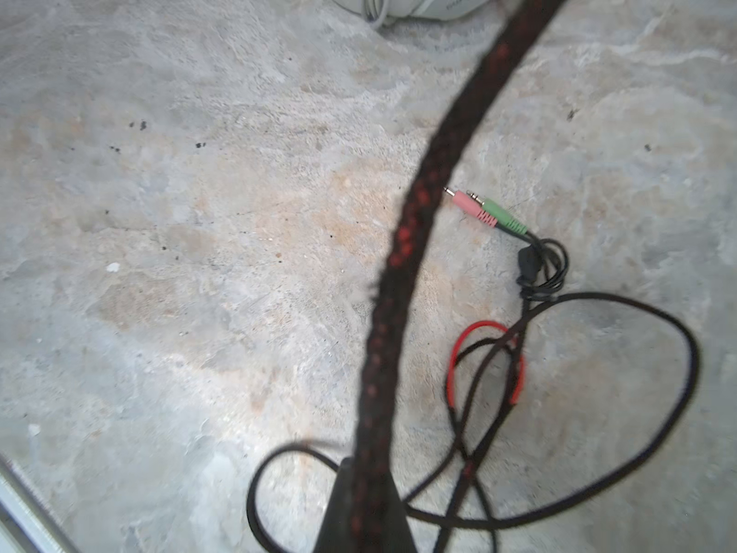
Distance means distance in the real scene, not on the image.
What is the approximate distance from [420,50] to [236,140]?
0.511 ft

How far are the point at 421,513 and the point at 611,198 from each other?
0.792 feet

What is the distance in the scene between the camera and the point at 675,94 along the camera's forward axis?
24.5 centimetres

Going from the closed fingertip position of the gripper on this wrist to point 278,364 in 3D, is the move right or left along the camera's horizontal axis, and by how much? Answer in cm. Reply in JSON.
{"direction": "left", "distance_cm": 5.8}

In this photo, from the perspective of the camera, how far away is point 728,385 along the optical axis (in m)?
0.20

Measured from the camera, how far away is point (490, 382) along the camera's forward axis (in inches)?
8.03

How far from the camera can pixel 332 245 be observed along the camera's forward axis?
22.2cm

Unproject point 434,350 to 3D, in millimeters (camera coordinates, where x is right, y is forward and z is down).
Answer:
(44, 208, 48)

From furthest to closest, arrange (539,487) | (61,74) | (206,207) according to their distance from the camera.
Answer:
(61,74)
(206,207)
(539,487)

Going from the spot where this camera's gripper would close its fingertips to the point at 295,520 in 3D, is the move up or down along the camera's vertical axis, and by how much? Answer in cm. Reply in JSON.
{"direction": "down", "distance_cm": 8.8}

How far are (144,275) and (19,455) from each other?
0.14 m

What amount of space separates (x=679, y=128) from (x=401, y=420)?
0.28 meters

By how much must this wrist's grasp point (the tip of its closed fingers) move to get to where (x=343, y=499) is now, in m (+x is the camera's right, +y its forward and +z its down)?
(-0.003, -0.020, -0.007)

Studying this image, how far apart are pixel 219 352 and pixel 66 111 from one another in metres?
0.21

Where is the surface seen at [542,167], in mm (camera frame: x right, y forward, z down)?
(127, 234, -73)

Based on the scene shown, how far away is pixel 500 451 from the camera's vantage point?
19.6 centimetres

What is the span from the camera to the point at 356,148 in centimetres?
23.6

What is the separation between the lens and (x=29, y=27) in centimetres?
25.6

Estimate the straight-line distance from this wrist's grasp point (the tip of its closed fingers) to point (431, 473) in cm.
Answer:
12.7

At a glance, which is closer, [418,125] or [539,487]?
[539,487]

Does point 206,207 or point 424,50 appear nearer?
point 206,207

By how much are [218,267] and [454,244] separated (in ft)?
0.55

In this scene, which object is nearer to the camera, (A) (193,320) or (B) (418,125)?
(A) (193,320)

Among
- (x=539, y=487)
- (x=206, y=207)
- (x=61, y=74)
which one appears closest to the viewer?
(x=539, y=487)

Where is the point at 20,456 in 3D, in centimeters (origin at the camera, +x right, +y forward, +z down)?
(-23.1, 19.4, 11.1)

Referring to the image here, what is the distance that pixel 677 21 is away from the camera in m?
0.26

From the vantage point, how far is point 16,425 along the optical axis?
0.649 ft
